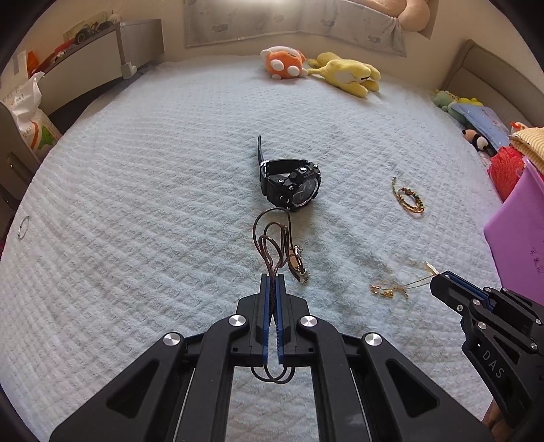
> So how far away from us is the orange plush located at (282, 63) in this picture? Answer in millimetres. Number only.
452
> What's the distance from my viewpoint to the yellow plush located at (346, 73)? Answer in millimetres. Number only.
450
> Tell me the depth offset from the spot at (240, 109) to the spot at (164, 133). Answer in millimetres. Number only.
-55
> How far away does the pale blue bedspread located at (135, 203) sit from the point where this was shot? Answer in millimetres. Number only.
221
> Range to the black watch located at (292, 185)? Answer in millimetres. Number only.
206
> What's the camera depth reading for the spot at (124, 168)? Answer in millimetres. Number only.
256
